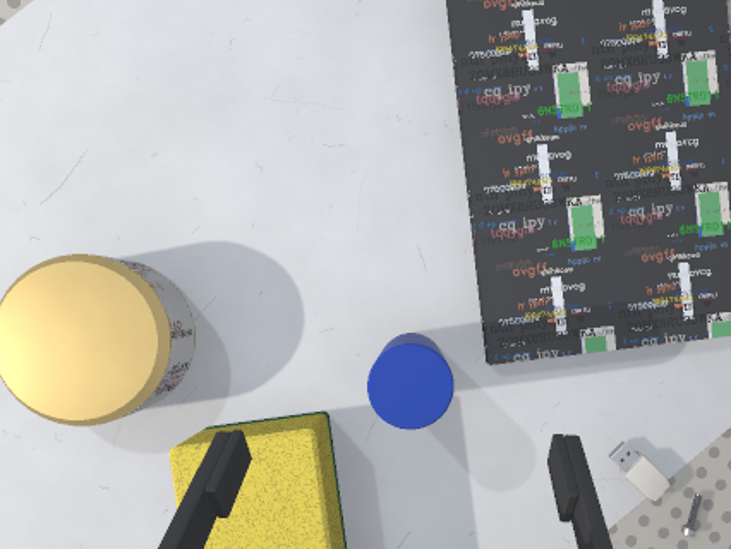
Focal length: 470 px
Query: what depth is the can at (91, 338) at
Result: That's 25.0 cm.
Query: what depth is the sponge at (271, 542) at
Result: That's 22.9 cm.
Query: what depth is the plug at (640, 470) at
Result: That's 23.9 cm.
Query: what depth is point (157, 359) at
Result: That's 24.6 cm.
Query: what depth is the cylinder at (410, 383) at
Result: That's 19.7 cm.
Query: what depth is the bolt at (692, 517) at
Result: That's 24.0 cm.
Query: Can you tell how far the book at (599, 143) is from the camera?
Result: Maybe 25.2 cm.
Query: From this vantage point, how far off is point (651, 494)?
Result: The camera is 23.8 cm from point (651, 494).
